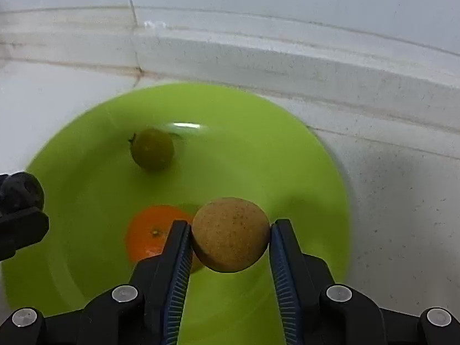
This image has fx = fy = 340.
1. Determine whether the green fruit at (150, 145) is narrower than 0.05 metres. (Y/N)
Y
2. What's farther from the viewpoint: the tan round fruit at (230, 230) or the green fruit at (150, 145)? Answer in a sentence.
Of the tan round fruit at (230, 230) and the green fruit at (150, 145), the more remote from the camera is the green fruit.
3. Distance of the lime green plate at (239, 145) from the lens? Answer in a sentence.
In this image, the depth of the lime green plate at (239, 145) is roughly 22.7 centimetres.
